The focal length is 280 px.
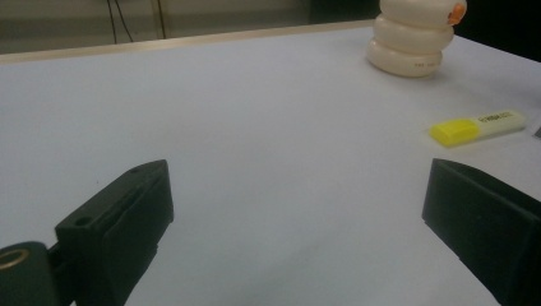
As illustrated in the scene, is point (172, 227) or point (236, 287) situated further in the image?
point (172, 227)

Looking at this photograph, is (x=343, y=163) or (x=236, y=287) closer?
(x=236, y=287)

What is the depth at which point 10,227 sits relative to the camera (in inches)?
6.52

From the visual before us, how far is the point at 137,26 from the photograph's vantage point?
131.2 centimetres

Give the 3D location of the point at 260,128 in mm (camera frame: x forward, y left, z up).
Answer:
(261, 9, 24)

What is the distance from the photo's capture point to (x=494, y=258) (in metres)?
0.066

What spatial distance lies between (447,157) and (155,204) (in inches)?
10.18

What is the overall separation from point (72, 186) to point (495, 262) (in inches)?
9.09

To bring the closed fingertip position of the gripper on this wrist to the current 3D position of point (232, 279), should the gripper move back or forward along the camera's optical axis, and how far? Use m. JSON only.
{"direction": "forward", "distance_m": 0.040}

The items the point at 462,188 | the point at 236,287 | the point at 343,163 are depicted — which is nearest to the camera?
the point at 462,188

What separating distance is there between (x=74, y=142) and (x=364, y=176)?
0.239 meters

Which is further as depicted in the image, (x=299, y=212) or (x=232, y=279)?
(x=299, y=212)

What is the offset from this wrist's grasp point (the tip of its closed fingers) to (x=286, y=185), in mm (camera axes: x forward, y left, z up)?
(96, -2, -17)

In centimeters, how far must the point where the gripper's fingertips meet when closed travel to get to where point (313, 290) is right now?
8.0

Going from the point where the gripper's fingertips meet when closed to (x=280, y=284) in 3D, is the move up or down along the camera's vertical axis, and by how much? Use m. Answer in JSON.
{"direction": "down", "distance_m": 0.066}

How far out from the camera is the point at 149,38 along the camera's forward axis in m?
1.378

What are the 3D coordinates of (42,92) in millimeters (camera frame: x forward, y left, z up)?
(278, 231, 62)

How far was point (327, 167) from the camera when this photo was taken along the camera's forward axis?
228 mm

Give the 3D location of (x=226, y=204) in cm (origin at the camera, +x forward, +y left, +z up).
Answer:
(19.2, 3.1, -3.6)

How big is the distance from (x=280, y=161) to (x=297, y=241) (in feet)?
0.243

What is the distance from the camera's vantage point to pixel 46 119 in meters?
0.246

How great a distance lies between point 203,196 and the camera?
0.195m

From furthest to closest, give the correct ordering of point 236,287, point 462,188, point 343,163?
point 343,163 → point 236,287 → point 462,188

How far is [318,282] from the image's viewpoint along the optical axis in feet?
0.511

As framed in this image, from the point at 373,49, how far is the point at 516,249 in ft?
1.227

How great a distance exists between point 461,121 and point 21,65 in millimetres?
482

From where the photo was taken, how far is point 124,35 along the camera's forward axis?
4.270 feet
